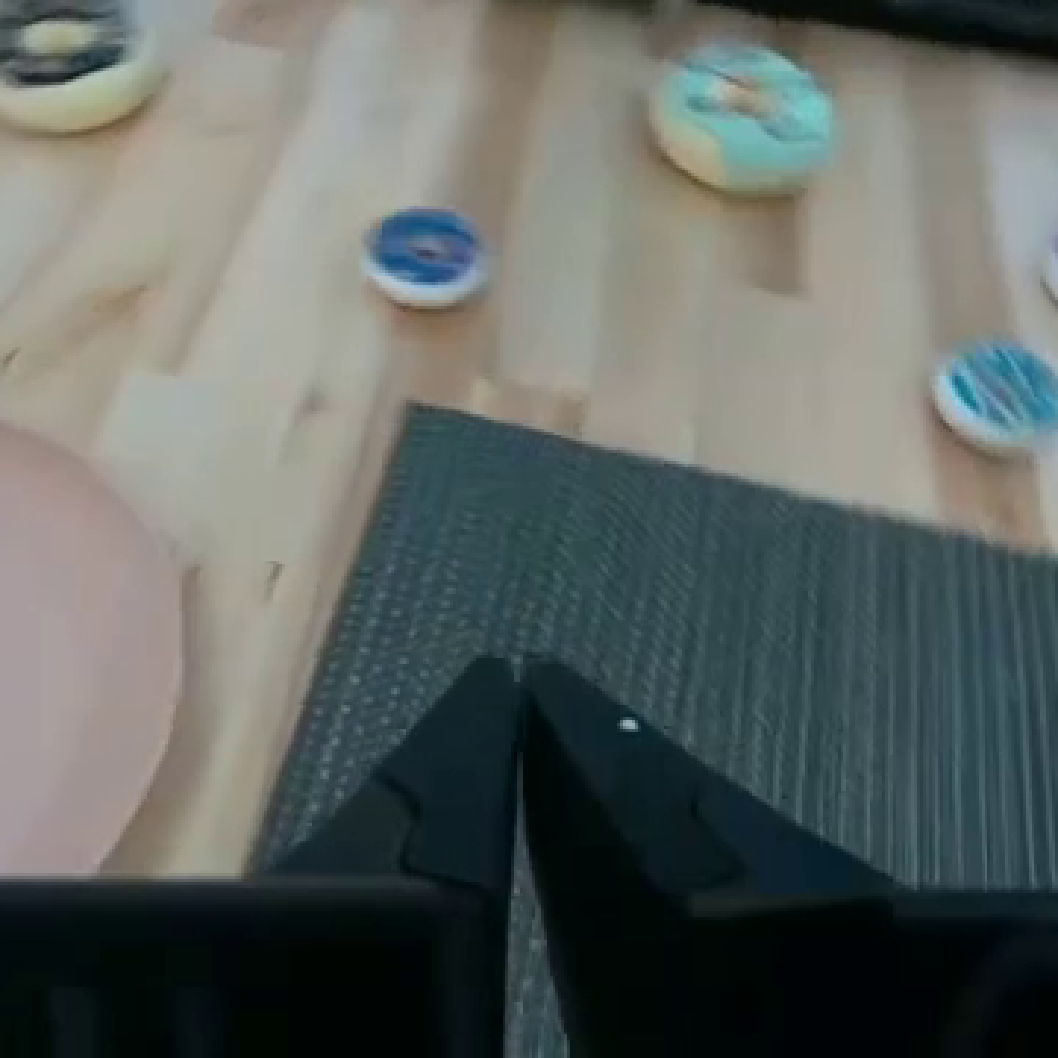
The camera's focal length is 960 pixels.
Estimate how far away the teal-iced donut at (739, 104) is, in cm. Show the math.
Physical span ≈ 8.1 cm
Edge pixels: (650, 119), (830, 119)
Span in the image = 830 - 650 = 180 px
Distance = focal length × physical span / span in the image = 960 × 8.1 / 180 = 43.2 cm
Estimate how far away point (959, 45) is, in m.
0.516
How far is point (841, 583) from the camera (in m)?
0.334
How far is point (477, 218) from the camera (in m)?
0.420
